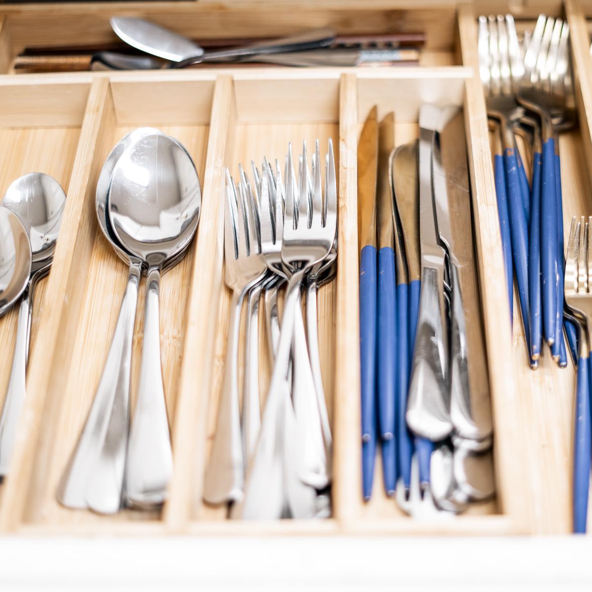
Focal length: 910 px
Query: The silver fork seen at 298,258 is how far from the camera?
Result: roughly 449 mm
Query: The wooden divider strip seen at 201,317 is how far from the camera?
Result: roughly 420 mm
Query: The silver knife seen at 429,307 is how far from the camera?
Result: roughly 432 mm
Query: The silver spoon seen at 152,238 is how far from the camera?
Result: roughly 463 mm
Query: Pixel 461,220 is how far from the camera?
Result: roughly 466 mm
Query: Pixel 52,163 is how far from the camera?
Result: roughly 506 mm
